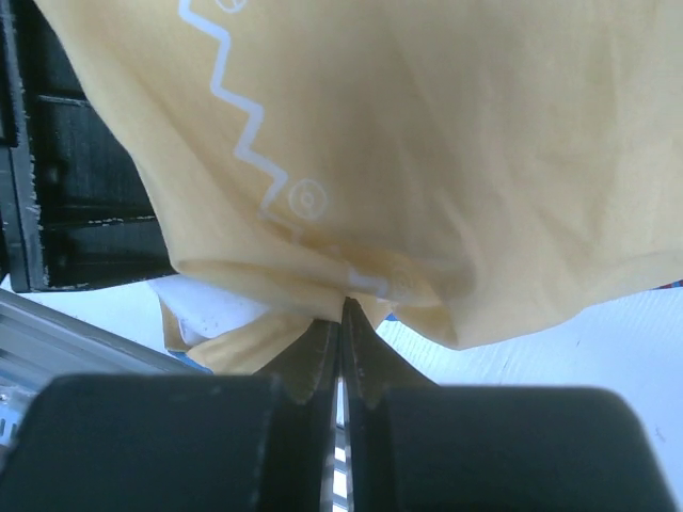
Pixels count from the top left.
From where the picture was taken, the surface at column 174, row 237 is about 5 inches away.
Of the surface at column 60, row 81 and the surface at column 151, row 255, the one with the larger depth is the surface at column 151, row 255.
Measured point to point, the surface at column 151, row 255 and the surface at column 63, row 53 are 3 inches apart.
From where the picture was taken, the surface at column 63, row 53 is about 5 inches away.
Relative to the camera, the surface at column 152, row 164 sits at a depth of 5 inches.
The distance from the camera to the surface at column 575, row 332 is 10 inches.
